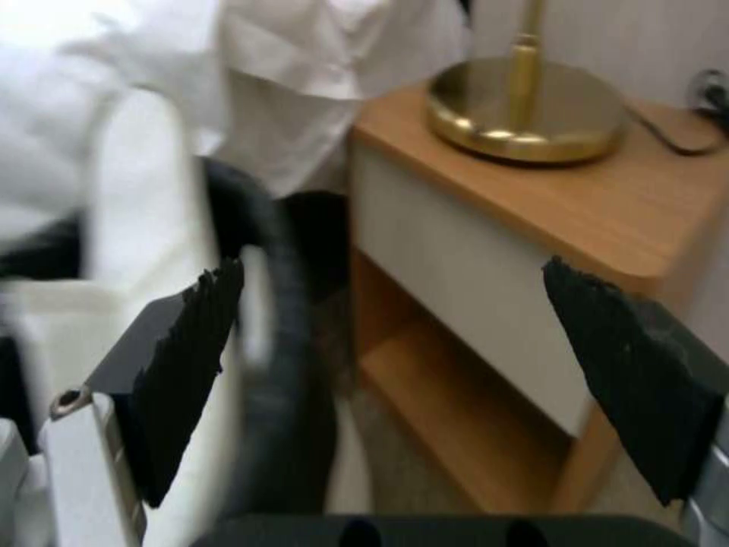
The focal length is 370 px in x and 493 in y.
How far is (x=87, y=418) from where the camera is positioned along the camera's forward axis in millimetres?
65

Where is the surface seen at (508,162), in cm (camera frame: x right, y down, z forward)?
(15.4, -9.0, 39.8)

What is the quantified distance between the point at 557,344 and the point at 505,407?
33.3 centimetres

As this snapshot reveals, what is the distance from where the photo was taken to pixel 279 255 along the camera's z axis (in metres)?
0.21

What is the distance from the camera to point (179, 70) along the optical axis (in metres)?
0.37

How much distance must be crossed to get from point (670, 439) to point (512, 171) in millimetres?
338

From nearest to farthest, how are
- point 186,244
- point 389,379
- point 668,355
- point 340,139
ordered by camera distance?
point 668,355 < point 186,244 < point 340,139 < point 389,379

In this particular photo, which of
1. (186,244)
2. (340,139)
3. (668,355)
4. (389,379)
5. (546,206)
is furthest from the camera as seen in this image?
(389,379)

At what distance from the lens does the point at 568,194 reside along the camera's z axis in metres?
0.35

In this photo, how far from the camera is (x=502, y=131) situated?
38.8 centimetres

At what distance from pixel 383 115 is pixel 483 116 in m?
0.14

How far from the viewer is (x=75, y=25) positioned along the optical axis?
39.0 centimetres

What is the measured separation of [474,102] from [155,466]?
1.466 feet

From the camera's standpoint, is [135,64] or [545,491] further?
[545,491]

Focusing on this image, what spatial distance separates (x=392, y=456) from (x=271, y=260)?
0.53 m

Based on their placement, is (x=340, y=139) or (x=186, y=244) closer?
(x=186, y=244)

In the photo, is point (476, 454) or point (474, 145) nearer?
point (474, 145)

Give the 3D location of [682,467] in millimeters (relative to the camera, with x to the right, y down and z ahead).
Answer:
(64, 30, 75)

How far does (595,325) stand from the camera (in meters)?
0.10

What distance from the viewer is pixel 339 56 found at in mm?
454

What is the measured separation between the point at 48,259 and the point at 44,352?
0.338ft

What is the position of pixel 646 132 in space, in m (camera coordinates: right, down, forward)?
(0.326, -0.123, 0.428)

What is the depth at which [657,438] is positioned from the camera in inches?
3.17
